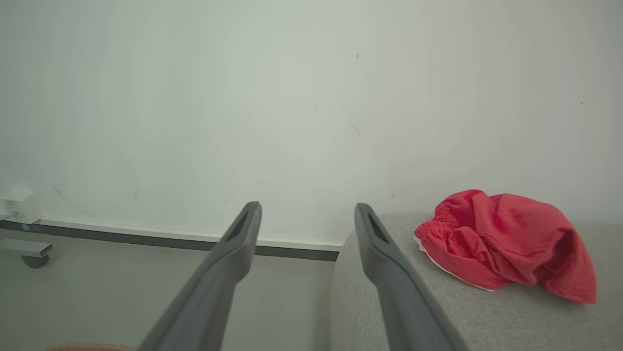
(1) Find the seat. Give the pixel, then the depth in inches.
Solution: (486, 321), 8.7 inches
(2) Please verify whether the lens is less than 40 inches from the point at (510, 27).
Solution: Yes
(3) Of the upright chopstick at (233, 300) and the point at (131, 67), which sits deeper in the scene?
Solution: Not in this picture
